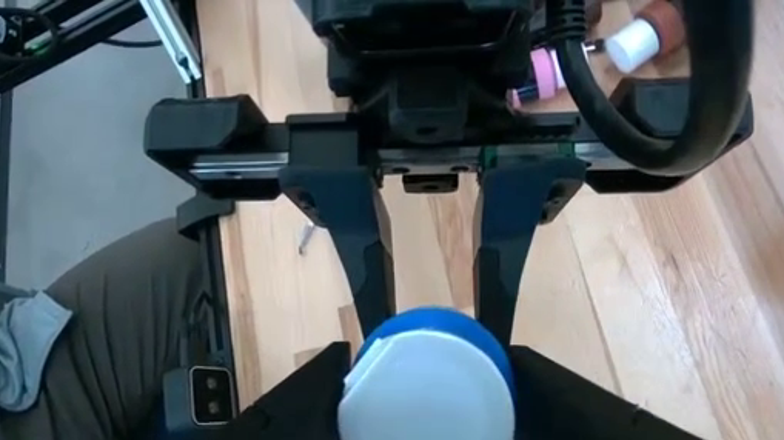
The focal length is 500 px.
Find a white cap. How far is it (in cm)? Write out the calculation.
Pixel: (633, 43)
Edge pixels: (623, 30), (646, 63)
Size in the image = √((646 - 623)² + (63 - 30)²) = 40 px
Actual size ≈ 2.7 cm
Distance from the camera = focal length · actual size / size in the image = 500 · 2.7 / 40 = 33.8 cm
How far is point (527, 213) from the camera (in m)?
0.15
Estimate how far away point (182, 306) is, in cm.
74.5
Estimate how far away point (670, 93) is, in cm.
13.5
